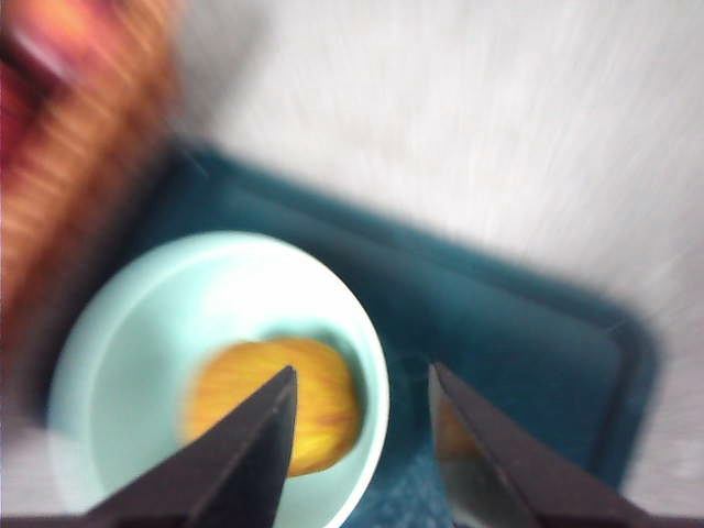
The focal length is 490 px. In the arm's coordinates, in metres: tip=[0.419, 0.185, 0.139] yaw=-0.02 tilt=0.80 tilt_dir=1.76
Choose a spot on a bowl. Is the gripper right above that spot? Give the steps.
Bowl: pixel (133, 319)
Going straight down, the gripper lands at: (390, 406)
Offset right in the picture ≈ -0.102 m
Offset up in the picture ≈ 0.034 m
Picture right, in the arm's axes = (cos(yaw), sin(yaw)) = (cos(-0.02), sin(-0.02)) = (1.000, -0.020)
Picture up, in the arm's axes = (-sin(yaw), cos(yaw)) = (0.020, 1.000)
Move = offset right × picture right + offset up × picture up = -0.102 × (1.000, -0.020) + 0.034 × (0.020, 1.000) = (-0.101, 0.036) m
Goal = tip + move = (0.419, 0.185) + (-0.101, 0.036) = (0.318, 0.221) m
Distance to move = √((-0.101)² + 0.036²) = 0.107 m
Lined up (within 0.02 m)? 0.107 ≥ 0.02, so no
